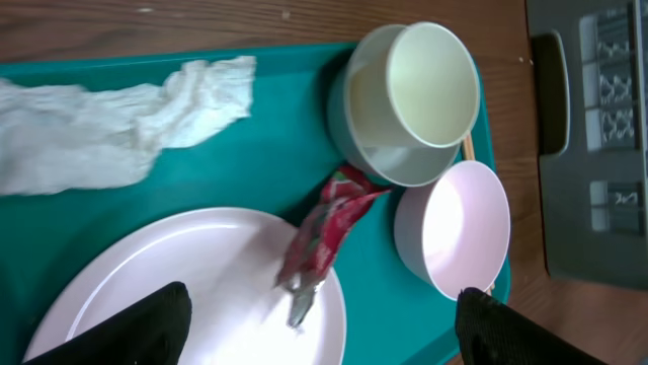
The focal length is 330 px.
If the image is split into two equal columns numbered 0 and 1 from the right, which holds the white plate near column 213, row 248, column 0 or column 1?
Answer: Column 1.
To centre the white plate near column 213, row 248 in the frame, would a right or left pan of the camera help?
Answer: Left.
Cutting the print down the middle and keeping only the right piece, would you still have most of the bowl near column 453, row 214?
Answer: Yes.
